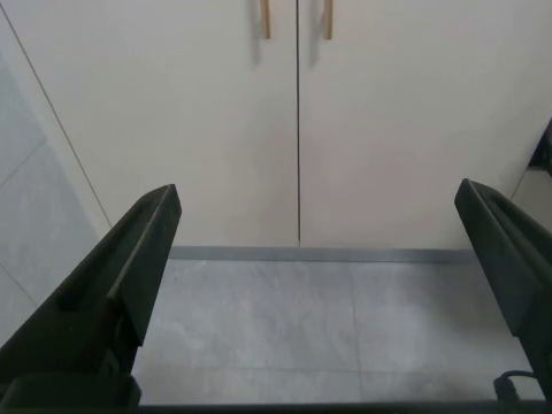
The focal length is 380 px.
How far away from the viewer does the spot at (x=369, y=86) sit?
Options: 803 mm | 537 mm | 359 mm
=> 537 mm
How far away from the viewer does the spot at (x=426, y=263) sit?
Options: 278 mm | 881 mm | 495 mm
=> 881 mm
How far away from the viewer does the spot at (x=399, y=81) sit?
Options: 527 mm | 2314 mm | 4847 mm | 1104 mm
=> 527 mm
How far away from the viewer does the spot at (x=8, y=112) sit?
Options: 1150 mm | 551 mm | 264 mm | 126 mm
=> 551 mm
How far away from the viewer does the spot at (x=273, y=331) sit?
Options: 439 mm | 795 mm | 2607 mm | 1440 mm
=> 795 mm
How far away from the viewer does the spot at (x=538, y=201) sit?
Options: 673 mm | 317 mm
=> 673 mm
